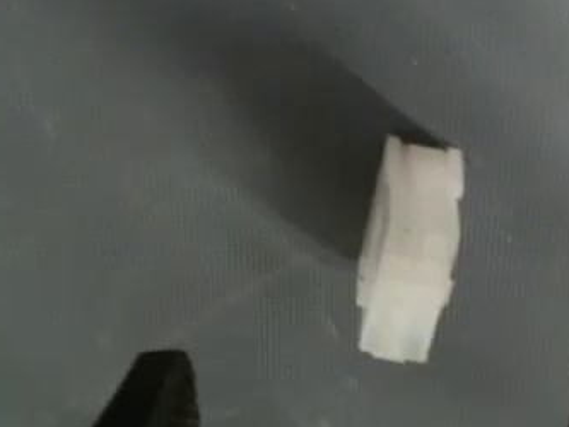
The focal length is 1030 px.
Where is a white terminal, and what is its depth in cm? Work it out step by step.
Position in the image: (412, 234)
Edge pixels: (393, 361), (424, 148)
Span in pixels = sqrt((424 - 393)^2 + (361 - 148)^2) = 215 px
Real span ≈ 3.2 cm
Depth = focal length * real span / span in pixels = 1030 * 3.2 / 215 = 15.3 cm
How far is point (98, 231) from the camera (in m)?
0.174
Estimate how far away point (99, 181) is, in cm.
17.0
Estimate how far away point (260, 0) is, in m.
0.155
